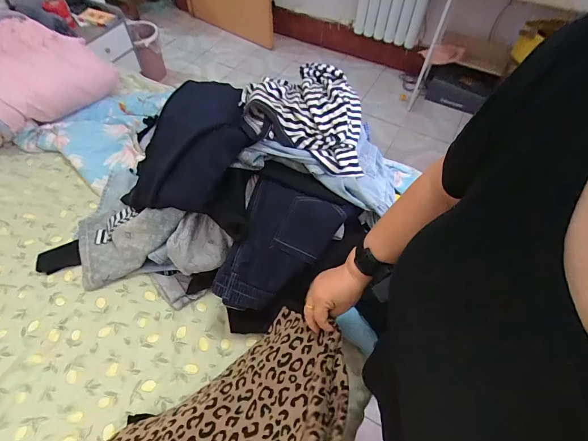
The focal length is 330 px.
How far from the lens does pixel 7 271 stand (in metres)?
0.802

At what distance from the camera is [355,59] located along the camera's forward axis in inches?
91.83

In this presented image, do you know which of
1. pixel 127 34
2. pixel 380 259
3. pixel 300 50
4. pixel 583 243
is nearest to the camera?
pixel 583 243

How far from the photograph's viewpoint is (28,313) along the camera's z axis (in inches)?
28.94

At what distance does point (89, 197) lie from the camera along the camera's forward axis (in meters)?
0.921

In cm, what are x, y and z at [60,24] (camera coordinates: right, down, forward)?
(-109.5, -92.0, 155.6)

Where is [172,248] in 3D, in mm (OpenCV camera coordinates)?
(-246, 56, 667)

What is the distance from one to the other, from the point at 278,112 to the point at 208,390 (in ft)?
1.740

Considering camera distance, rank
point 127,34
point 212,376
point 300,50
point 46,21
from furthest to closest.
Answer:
point 300,50, point 127,34, point 46,21, point 212,376

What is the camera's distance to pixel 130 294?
765mm

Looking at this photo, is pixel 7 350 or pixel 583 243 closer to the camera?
pixel 583 243

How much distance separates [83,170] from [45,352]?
1.685 feet

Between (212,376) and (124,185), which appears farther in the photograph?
(124,185)

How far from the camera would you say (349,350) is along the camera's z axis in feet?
2.298

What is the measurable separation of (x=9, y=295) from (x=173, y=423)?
526mm

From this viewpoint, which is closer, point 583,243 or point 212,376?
point 583,243

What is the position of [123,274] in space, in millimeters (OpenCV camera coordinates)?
(-401, 126, 780)

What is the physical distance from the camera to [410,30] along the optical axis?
231.7 cm

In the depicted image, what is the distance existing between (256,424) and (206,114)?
1.833ft

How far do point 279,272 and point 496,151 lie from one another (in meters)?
0.417

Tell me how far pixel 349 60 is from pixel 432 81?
0.583 metres

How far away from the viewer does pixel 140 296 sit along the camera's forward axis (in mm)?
762

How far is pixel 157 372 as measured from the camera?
0.676m
